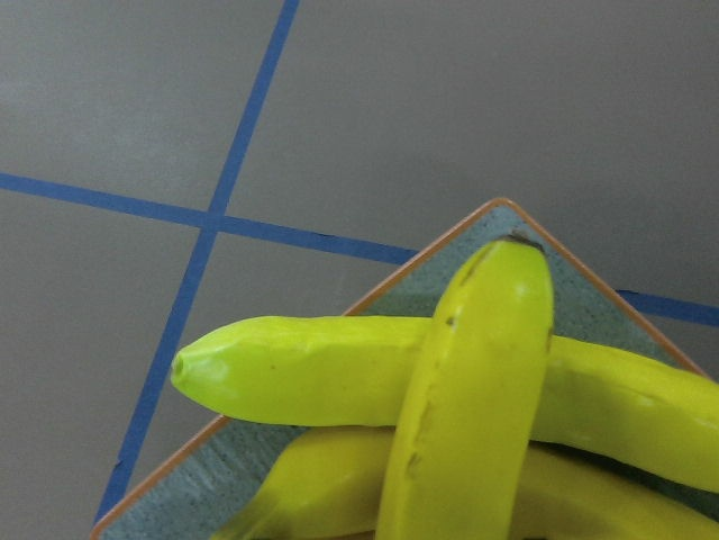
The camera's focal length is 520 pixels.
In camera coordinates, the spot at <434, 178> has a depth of 29.4cm.
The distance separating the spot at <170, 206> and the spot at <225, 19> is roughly 14.0cm.
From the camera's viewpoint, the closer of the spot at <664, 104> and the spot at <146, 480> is the spot at <146, 480>.
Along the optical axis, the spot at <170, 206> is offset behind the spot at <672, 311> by 4.7cm.
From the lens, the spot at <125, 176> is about 31.3cm away.
